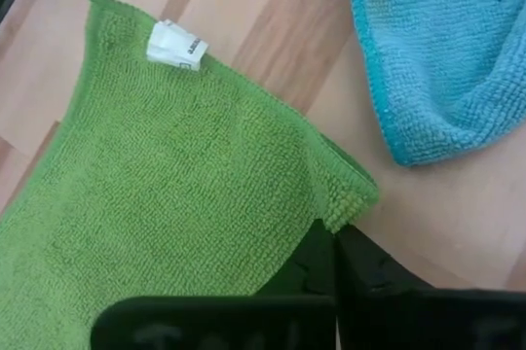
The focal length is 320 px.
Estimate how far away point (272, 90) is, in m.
0.136
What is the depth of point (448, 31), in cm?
11.0
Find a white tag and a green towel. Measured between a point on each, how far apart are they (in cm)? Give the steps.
White tag: pixel (177, 49), depth ≈ 13.4 cm
Green towel: pixel (188, 178), depth ≈ 13.6 cm
Difference across the image ≈ 5.5 cm
Depth difference = 13.6 - 13.4 = 0.2 cm
Total distance = √(difference across the image² + depth difference²) = √(5.5² + 0.2²) = 5.5 cm
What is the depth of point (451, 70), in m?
0.105
